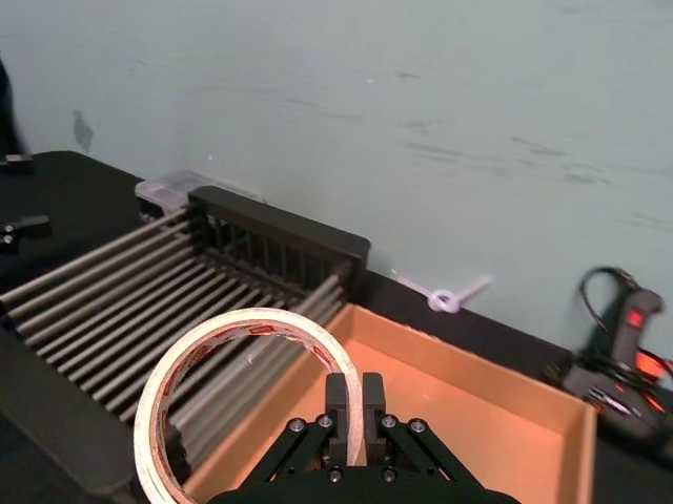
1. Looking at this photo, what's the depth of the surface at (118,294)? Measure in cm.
Relative to the camera, the surface at (118,294) sits at a depth of 39.9 cm.
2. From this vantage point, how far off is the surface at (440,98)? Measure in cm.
The surface at (440,98) has a depth from the camera of 35.0 cm.
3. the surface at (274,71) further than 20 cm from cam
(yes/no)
Yes.
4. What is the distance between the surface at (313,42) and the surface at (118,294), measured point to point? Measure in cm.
The distance of the surface at (313,42) from the surface at (118,294) is about 30.9 cm.
